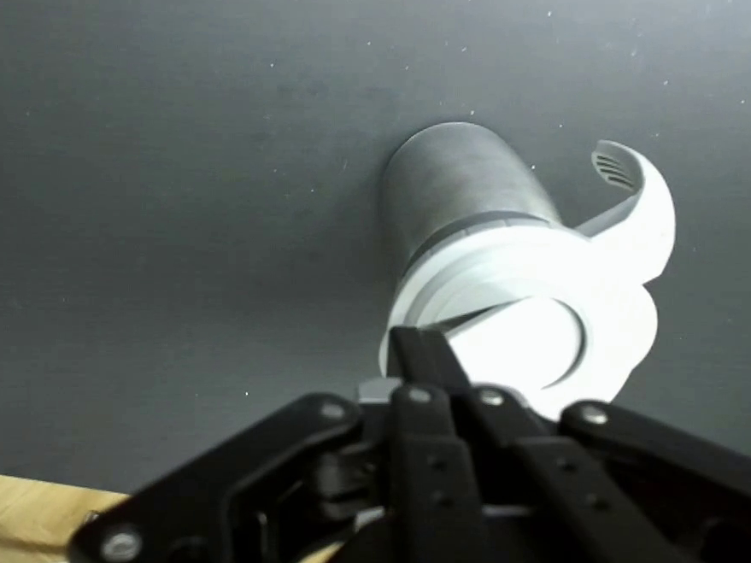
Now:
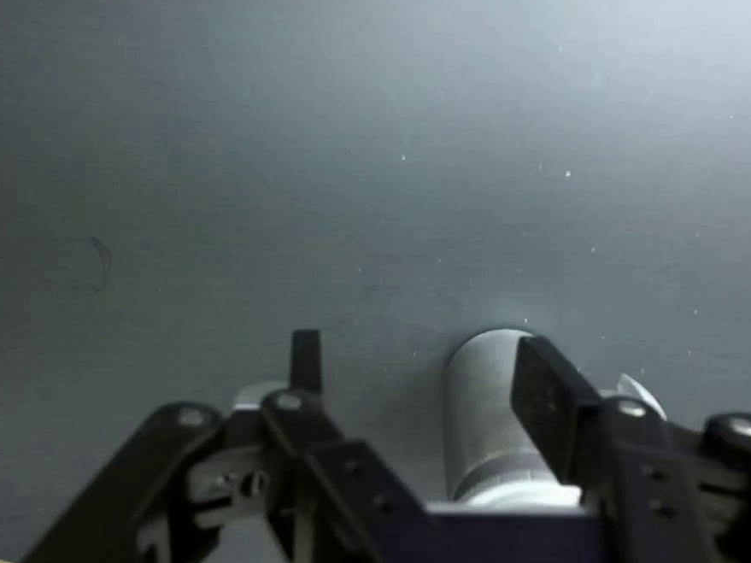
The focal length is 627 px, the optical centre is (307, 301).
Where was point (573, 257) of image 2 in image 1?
[526, 25]
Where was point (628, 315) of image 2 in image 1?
[588, 94]
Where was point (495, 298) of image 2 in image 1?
[436, 87]
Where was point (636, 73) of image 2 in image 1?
out of view
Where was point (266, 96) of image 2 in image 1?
out of view
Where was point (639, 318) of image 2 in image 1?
[601, 96]
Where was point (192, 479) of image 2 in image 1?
on the gripper
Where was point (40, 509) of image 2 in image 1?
out of view
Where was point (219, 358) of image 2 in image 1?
[113, 195]
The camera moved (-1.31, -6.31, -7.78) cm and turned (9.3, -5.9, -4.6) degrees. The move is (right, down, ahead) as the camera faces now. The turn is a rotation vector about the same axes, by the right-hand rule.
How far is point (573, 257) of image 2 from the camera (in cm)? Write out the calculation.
Match in image 1: (526, 25)
Lens distortion: small
With the camera's turn undone = (526, 25) rotated by (-9.3, 5.9, 4.6) degrees = (605, 151)
Disparity in y = 151 − 257 = -106 px
Pixels from centre = 151 − 301 = -150 px
Depth = (focal length × move down − pixels from centre × move ahead) / disparity = (627 × (-6.31) − (-150) × (-7.78)) / (-106) = (-3956.37 − 1167) / (-106) = -5123.37 / (-106) = 48.3 cm
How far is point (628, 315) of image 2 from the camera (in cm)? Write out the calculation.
Match in image 1: (588, 94)
Lens distortion: small
With the camera's turn undone = (588, 94) rotated by (-9.3, 5.9, 4.6) degrees = (669, 220)
Disparity in y = 220 − 315 = -95 px
Pixels from centre = 220 − 301 = -81 px
Depth = (focal length × move down − pixels from centre × move ahead) / disparity = (627 × (-6.31) − (-81) × (-7.78)) / (-95) = (-3956.37 − 630.18) / (-95) = -4586.55 / (-95) = 48.3 cm
